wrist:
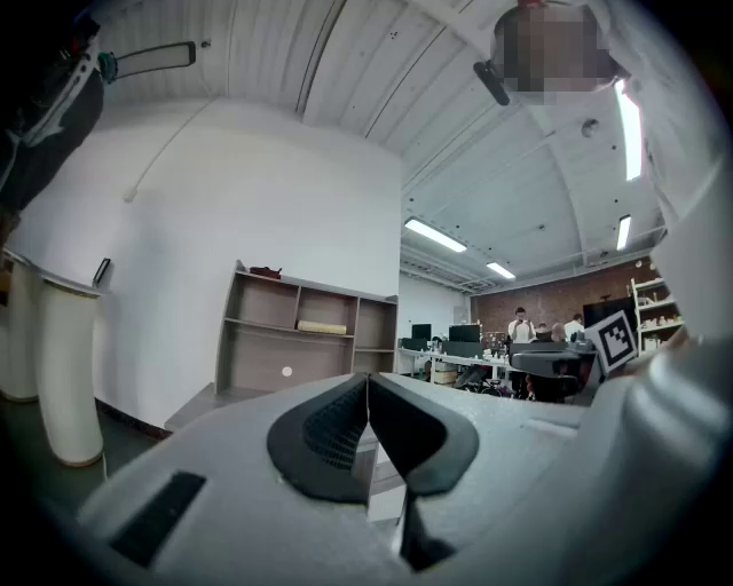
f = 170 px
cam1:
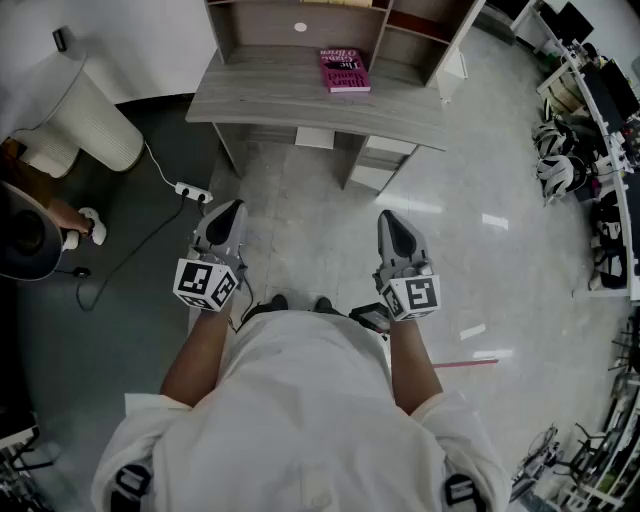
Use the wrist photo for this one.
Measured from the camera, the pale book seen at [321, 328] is 0.8 m away.
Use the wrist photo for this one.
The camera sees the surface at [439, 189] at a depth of 2.0 m.
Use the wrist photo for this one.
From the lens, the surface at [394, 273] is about 1.2 m away.
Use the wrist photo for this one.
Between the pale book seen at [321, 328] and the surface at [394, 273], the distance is 0.7 m.
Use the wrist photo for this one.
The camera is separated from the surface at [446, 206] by 2.3 m.
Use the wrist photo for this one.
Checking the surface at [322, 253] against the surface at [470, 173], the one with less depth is the surface at [322, 253].
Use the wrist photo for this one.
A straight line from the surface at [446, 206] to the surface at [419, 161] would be 0.9 m long.
